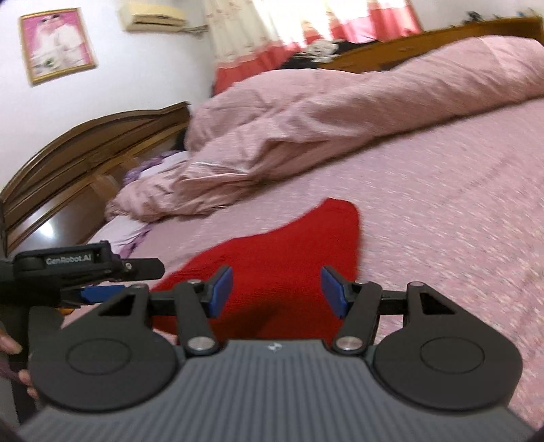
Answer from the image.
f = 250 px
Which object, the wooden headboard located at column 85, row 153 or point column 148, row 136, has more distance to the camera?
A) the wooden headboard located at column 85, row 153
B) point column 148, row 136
B)
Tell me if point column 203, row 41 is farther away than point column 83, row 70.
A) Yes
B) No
A)
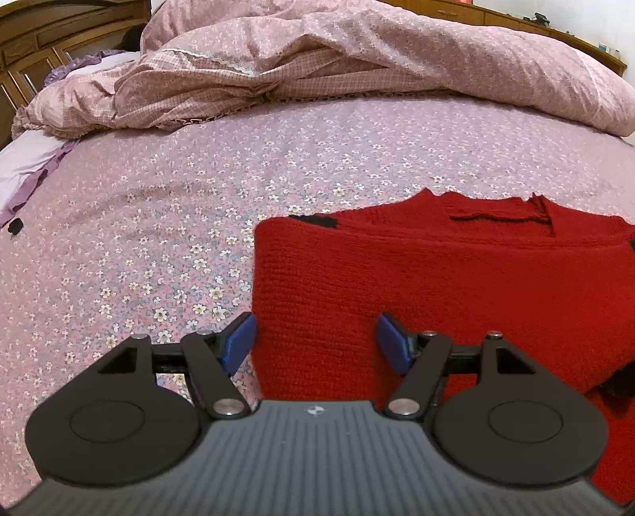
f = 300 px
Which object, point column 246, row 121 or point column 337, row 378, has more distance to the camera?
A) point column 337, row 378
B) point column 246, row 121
B)
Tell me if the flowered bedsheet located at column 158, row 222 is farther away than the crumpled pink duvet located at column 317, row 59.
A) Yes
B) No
B)
